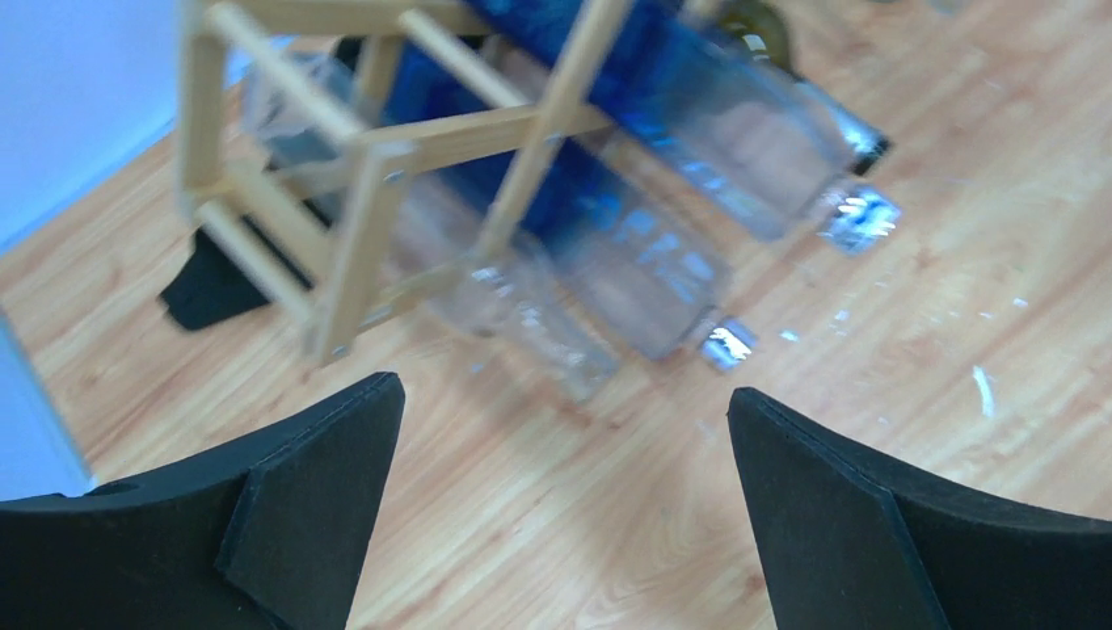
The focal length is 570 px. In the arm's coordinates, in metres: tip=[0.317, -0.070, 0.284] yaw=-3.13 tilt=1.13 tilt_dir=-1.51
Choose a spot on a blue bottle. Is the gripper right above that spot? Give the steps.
Blue bottle: pixel (656, 85)
Spot straight below the gripper: (611, 442)
Error right in the image ≈ 0.032 m
Error up in the image ≈ 0.174 m
Image right, in the arm's axes = (cos(yaw), sin(yaw)) = (cos(-3.13), sin(-3.13)) = (-1.000, -0.012)
Image up, in the arm's axes = (-sin(yaw), cos(yaw)) = (0.012, -1.000)
Move = error right × image right + error up × image up = 0.032 × (-1.000, -0.012) + 0.174 × (0.012, -1.000) = (-0.030, -0.174) m
New position = tip + move = (0.317, -0.070) + (-0.030, -0.174) = (0.287, -0.244) m
Length of the move = √((-0.030)² + (-0.174)²) = 0.177 m
Lined up (within 0.02 m)? 0.177 ≥ 0.02, so no
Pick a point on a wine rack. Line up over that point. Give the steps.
Wine rack: pixel (354, 223)
Spot straight below the gripper: (611, 442)
Error right in the image ≈ -0.089 m
Error up in the image ≈ 0.072 m
Image right, in the arm's axes = (cos(yaw), sin(yaw)) = (cos(-3.13), sin(-3.13)) = (-1.000, -0.012)
Image up, in the arm's axes = (-sin(yaw), cos(yaw)) = (0.012, -1.000)
Move = error right × image right + error up × image up = -0.089 × (-1.000, -0.012) + 0.072 × (0.012, -1.000) = (0.090, -0.071) m
New position = tip + move = (0.317, -0.070) + (0.090, -0.071) = (0.407, -0.141) m
Length of the move = √(0.090² + (-0.071)²) = 0.115 m
Lined up to begin with (within 0.02 m)? 0.115 ≥ 0.02, so no
